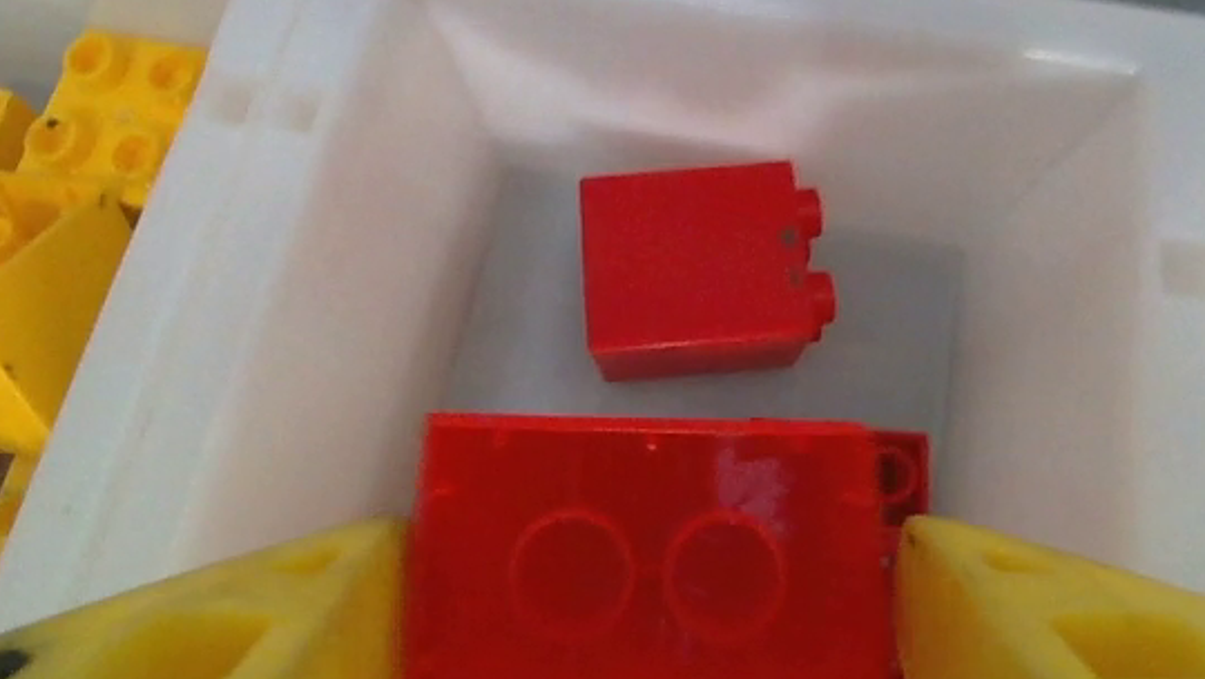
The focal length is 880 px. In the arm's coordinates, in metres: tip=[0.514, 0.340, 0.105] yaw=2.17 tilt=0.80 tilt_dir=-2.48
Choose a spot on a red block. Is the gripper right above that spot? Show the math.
Red block: pixel (699, 284)
Going straight down, the gripper lands at: (659, 560)
Gap right in the picture ≈ 0.005 m
Gap up in the picture ≈ 0.044 m
Picture right, in the arm's axes = (cos(yaw), sin(yaw)) = (cos(2.17), sin(2.17)) = (-0.564, 0.826)
Picture up, in the arm's axes = (-sin(yaw), cos(yaw)) = (-0.826, -0.564)
Move = gap right · picture right + gap up · picture up = 0.005 · (-0.564, 0.826) + 0.044 · (-0.826, -0.564) = (-0.039, -0.021) m
New position = tip + move = (0.514, 0.340) + (-0.039, -0.021) = (0.475, 0.319) m
Length of the move = √((-0.039)² + (-0.021)²) = 0.044 m
Lined up (within 0.02 m)? 0.044 ≥ 0.02, so no
